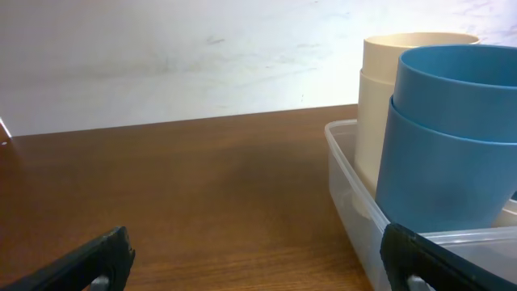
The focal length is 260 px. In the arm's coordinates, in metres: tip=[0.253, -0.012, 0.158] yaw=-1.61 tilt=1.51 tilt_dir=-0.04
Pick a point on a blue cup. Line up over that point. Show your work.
Blue cup: pixel (452, 138)
Spot straight below the gripper: below the image
Gap right in the image ≈ 0.109 m
Gap up in the image ≈ 0.062 m
Image right, in the arm's axes = (cos(yaw), sin(yaw)) = (cos(-1.61), sin(-1.61)) = (-0.039, -0.999)
Image up, in the arm's axes = (-sin(yaw), cos(yaw)) = (0.999, -0.039)
Move = gap right × image right + gap up × image up = 0.109 × (-0.039, -0.999) + 0.062 × (0.999, -0.039) = (0.058, -0.111) m
New position = tip + move = (0.253, -0.012) + (0.058, -0.111) = (0.311, -0.123) m
Length of the move = √(0.058² + (-0.111)²) = 0.125 m
Lined up before moving (within 0.02 m)? 0.125 ≥ 0.02, so no
